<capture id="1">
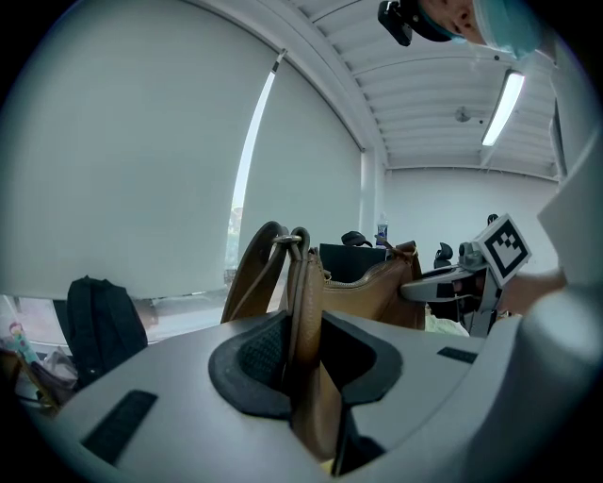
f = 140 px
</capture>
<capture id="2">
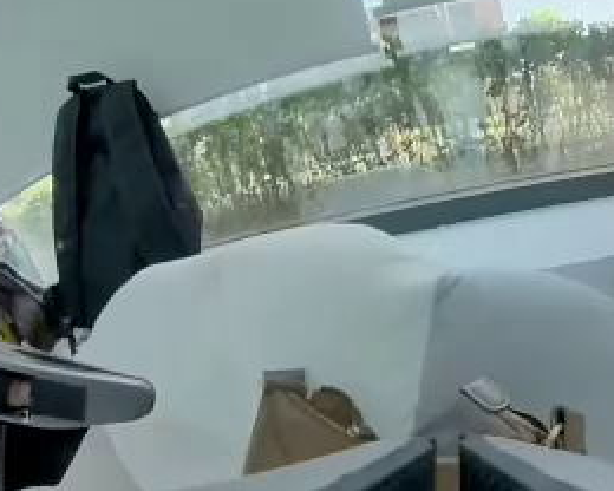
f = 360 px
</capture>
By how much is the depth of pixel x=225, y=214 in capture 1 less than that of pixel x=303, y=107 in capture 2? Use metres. 0.172 metres
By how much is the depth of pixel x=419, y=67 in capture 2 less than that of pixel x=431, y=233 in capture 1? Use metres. 1.448 metres
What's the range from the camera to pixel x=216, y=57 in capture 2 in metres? 0.707 metres
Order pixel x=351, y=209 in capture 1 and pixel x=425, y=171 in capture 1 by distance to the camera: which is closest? pixel x=351, y=209 in capture 1
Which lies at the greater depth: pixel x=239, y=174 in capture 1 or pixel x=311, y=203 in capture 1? pixel x=311, y=203 in capture 1
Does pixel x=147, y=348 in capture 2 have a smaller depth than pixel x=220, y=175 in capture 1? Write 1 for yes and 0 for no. 1
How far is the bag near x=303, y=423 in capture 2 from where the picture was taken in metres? 0.280 metres
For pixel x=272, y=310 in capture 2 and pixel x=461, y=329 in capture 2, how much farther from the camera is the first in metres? 0.095 metres
